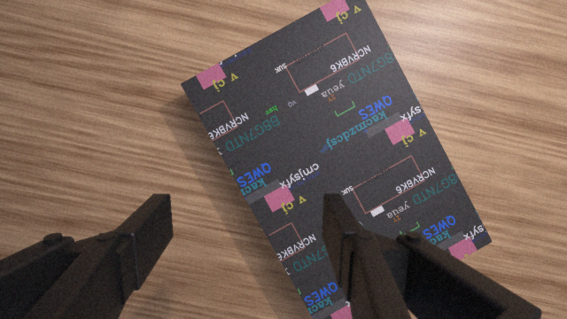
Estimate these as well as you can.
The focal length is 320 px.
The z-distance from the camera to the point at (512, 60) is 10.7 inches.
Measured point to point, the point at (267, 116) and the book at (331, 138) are 2.0 inches apart.
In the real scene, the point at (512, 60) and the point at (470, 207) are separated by 5.3 inches, point to point.
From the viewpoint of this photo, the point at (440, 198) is 9.6 inches away.
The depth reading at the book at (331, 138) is 9.4 inches.
